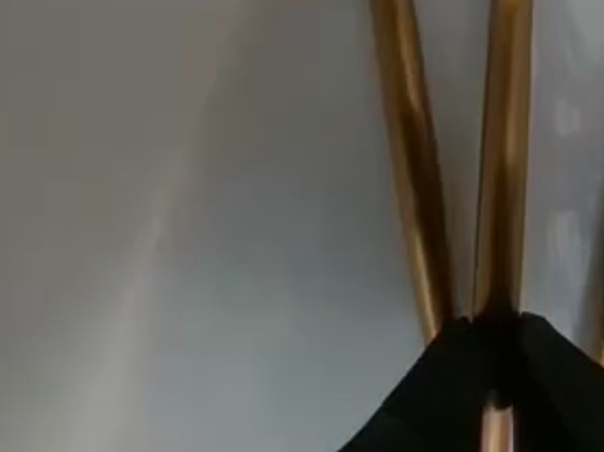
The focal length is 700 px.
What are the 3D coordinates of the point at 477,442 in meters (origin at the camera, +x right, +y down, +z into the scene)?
(0.017, 0.021, 0.065)

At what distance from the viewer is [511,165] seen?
0.353 feet

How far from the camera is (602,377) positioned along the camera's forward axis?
77mm

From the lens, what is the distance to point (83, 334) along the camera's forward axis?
128mm

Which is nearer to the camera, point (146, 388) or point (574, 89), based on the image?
point (574, 89)

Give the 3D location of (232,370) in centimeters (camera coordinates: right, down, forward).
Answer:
(-1.2, 2.6, 12.9)

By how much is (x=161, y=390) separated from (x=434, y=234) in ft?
0.19

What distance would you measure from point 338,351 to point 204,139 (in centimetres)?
4.3

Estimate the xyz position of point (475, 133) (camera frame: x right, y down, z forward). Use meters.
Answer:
(0.028, -0.015, 0.109)

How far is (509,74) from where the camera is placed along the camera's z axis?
0.341 feet

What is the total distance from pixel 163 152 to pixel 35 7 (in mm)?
27

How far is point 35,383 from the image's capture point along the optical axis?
0.436 feet

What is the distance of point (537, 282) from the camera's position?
0.377 feet

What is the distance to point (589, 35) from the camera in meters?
0.10

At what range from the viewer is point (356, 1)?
0.342ft

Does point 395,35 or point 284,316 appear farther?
point 284,316

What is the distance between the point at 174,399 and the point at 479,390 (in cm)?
7.1

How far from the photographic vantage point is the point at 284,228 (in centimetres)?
11.8

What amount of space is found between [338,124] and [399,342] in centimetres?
4.1
